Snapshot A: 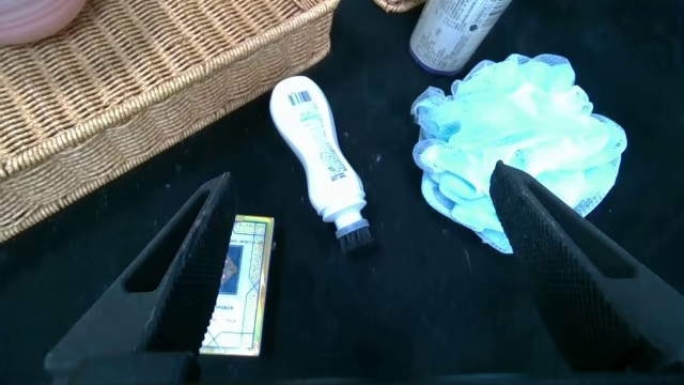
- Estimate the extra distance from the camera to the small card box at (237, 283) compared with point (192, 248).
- 155 mm
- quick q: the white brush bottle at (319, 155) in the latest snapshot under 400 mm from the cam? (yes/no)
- Yes
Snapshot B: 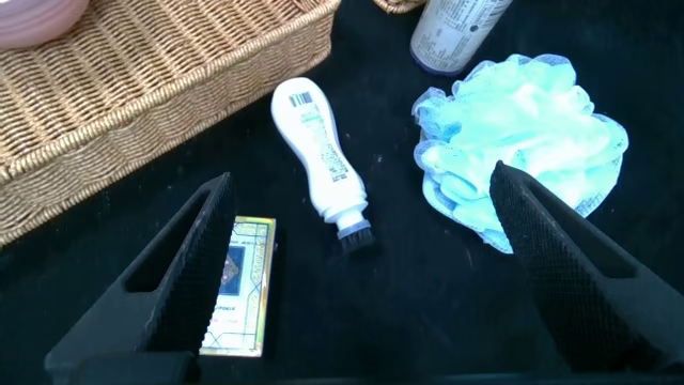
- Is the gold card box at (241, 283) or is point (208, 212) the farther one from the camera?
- The gold card box at (241, 283)
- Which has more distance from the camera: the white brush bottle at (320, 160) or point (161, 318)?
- The white brush bottle at (320, 160)
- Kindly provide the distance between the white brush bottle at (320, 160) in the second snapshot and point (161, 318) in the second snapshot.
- 202 mm
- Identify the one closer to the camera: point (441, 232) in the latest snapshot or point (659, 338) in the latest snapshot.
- Point (659, 338) in the latest snapshot
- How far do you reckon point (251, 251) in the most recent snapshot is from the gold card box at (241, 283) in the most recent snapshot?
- 23 mm
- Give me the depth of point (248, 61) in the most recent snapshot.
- 264 mm
